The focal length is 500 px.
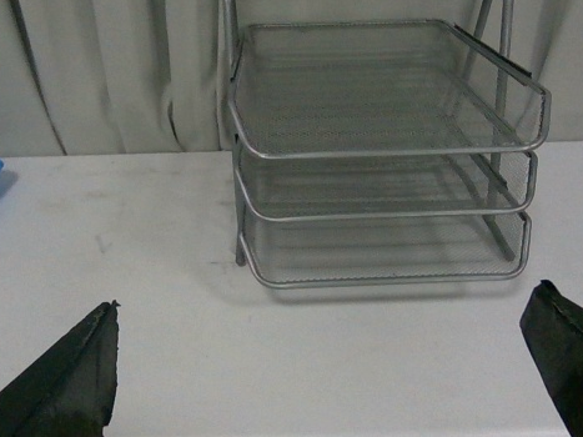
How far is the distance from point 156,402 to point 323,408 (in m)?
0.13

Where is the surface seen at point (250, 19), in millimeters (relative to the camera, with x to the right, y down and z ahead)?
(-55, -264, 644)

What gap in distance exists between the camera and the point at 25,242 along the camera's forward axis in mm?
550

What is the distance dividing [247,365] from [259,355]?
0.046 ft

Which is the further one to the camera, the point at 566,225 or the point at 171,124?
the point at 171,124

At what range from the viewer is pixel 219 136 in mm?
710

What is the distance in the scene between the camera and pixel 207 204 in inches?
24.29

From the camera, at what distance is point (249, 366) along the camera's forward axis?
0.42 m

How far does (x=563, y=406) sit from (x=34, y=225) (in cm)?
60.0

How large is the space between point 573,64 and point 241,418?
0.63 m

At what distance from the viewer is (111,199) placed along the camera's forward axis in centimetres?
62.3

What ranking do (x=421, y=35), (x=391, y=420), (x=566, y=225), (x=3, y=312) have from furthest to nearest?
(x=421, y=35) → (x=566, y=225) → (x=3, y=312) → (x=391, y=420)

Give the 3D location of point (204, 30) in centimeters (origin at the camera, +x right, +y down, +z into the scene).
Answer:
(-10.9, -23.5, 60.3)

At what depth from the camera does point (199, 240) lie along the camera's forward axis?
1.830 ft

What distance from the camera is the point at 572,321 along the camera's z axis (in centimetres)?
9.0

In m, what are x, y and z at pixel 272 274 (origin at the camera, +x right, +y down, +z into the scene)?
(-0.020, 0.057, 0.516)

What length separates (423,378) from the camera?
0.41m

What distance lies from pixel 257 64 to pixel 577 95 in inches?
17.82

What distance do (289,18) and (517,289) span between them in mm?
430

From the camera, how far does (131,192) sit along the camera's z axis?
0.64 metres

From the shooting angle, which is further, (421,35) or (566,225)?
(421,35)

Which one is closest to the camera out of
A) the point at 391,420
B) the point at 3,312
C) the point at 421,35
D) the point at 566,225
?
the point at 391,420
